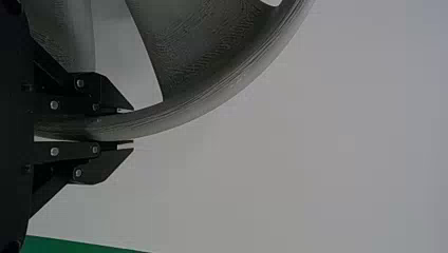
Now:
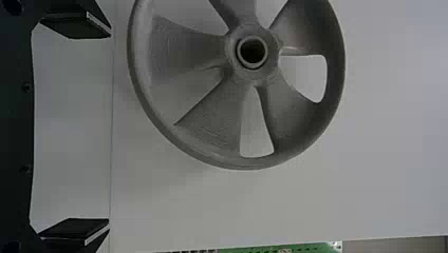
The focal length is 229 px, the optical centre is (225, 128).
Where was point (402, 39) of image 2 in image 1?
out of view
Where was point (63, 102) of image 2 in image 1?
out of view
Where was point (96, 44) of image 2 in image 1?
out of view
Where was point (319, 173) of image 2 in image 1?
[270, 163]
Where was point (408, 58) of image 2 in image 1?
out of view
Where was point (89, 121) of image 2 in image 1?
out of view
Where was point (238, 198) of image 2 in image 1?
[136, 180]
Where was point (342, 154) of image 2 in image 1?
[316, 139]
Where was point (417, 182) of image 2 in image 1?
out of view
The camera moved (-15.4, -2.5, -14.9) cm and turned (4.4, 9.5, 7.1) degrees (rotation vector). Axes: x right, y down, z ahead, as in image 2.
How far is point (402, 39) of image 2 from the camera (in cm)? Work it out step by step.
Same point in image 1: out of view, so can't triangulate
Depth by eye ≈ 43.7 cm
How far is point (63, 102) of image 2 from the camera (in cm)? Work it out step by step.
Same point in image 1: out of view, so can't triangulate
Depth by eye ≈ 34.8 cm
